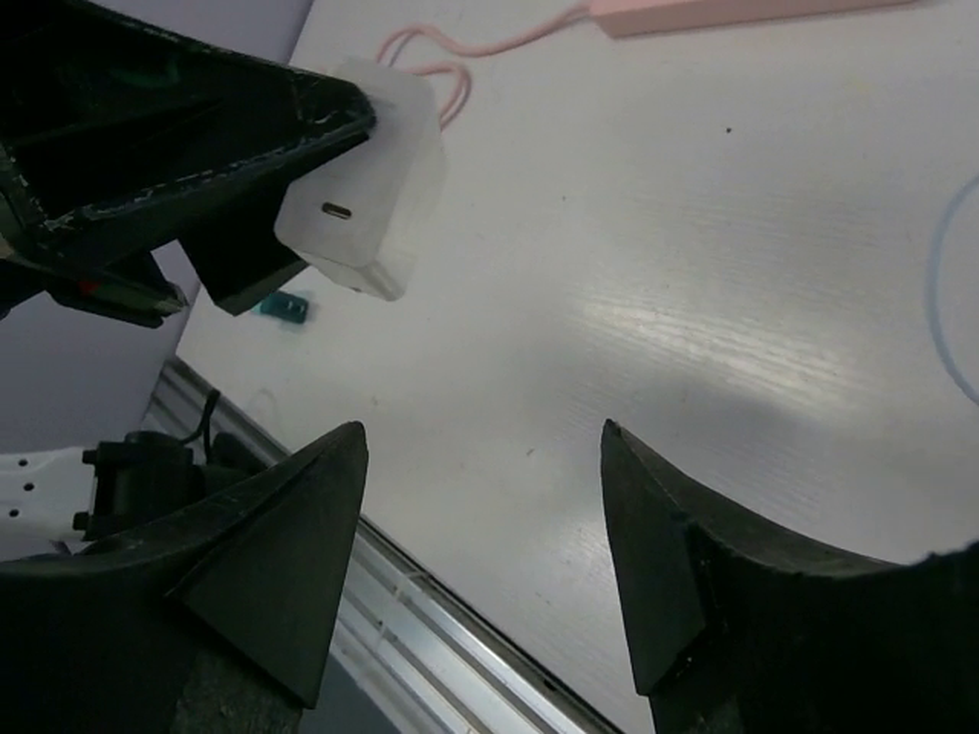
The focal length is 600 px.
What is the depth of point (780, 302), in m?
0.319
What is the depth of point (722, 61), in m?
0.372
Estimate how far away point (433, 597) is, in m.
0.416
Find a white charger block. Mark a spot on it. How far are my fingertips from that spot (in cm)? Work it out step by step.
Where the fingertips would meet: pixel (480, 438), depth: about 14.9 cm
White charger block: pixel (355, 214), depth: about 15.6 cm
Ahead = object depth - fingertip depth = 15.6 - 14.9 = 0.7 cm
Right of the fingertips: about -3.3 cm
Down from the fingertips: about -5.7 cm
Total distance = sqrt(ahead^2 + right^2 + down^2) = sqrt(0.7^2 + (-3.3)^2 + (-5.7)^2) = 6.6 cm
